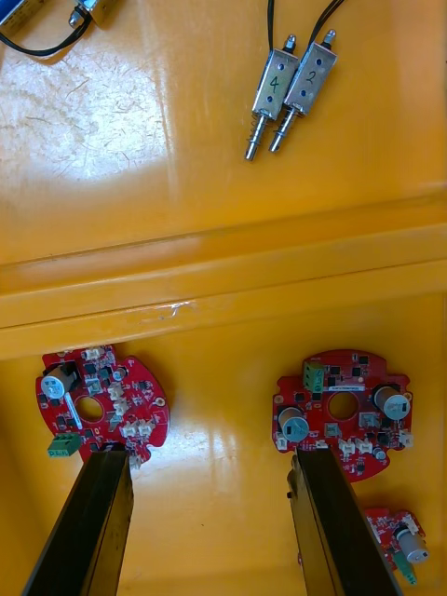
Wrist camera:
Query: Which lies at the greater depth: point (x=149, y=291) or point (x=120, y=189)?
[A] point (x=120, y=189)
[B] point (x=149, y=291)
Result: [A] point (x=120, y=189)
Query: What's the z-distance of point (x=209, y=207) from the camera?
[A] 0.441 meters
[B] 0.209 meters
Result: [B] 0.209 meters
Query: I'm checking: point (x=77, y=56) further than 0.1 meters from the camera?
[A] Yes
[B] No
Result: [A] Yes
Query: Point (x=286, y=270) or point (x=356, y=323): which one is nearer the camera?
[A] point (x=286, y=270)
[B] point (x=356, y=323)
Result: [A] point (x=286, y=270)
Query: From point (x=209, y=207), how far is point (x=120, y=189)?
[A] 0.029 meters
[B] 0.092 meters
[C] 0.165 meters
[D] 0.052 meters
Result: [D] 0.052 meters
